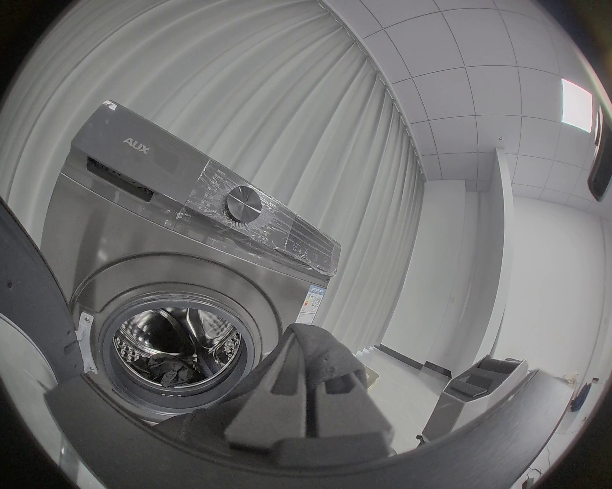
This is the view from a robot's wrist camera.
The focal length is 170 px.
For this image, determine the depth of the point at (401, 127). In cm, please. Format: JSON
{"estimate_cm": 165.8}
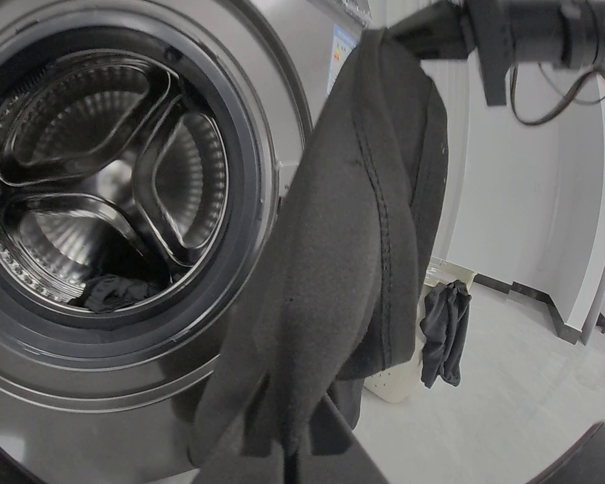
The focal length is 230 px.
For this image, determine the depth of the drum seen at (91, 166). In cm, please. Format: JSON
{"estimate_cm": 30.0}
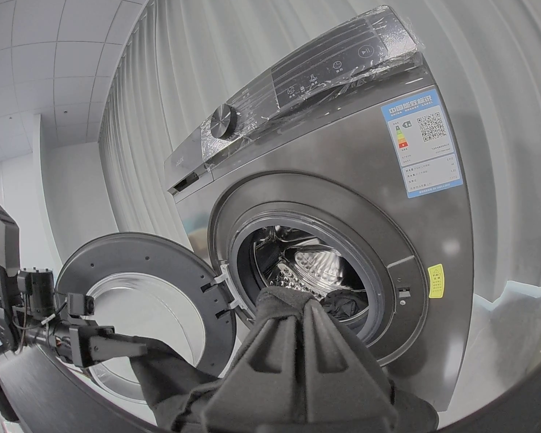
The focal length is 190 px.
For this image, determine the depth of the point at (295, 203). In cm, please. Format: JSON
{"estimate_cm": 28.7}
